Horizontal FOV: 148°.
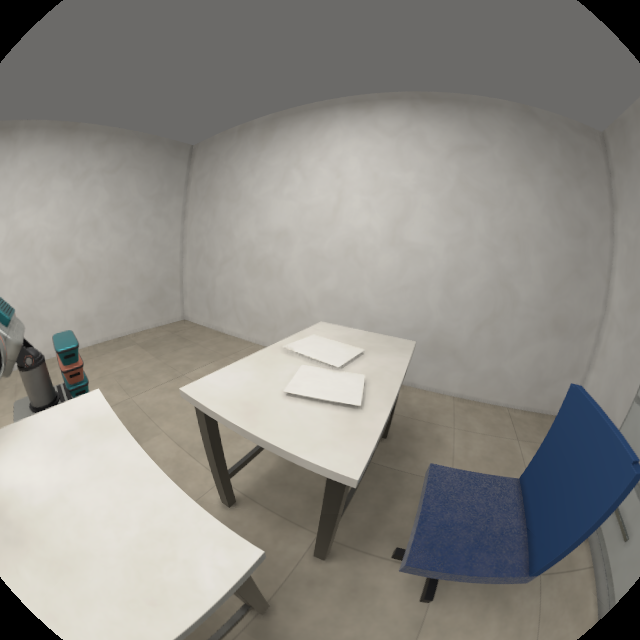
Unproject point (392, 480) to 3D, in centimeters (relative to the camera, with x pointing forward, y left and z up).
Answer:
(118.8, -42.2, -93.4)

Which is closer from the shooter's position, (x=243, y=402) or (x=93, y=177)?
(x=243, y=402)

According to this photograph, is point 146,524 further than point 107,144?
No

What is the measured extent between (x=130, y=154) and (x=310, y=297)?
10.767 feet

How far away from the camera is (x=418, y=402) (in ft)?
6.60

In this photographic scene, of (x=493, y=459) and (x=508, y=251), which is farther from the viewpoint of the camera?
(x=508, y=251)

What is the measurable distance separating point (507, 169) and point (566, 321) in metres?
1.45

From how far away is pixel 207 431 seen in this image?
0.78 metres

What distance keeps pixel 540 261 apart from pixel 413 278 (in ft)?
4.01

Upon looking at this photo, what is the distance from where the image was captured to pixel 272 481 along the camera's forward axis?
1149 millimetres

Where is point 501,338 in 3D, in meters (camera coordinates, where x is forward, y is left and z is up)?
(1.791, -1.618, -0.165)

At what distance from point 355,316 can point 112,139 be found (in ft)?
12.97

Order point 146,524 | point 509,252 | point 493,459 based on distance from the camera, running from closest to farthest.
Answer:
point 146,524 → point 493,459 → point 509,252

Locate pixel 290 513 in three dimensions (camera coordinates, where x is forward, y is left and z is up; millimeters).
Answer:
(955, 146, -955)

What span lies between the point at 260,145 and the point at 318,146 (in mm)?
842

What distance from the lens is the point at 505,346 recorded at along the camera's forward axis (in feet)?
5.85

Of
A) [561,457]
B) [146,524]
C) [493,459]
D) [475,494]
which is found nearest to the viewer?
[146,524]

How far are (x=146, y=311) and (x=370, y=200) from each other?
11.161ft

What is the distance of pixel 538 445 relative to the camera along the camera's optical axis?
49.58 inches

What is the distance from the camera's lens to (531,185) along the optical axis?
1.36 meters

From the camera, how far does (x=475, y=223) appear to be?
1.71m

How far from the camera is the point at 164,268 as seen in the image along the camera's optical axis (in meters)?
3.26

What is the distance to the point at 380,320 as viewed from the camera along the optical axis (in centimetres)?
229.9
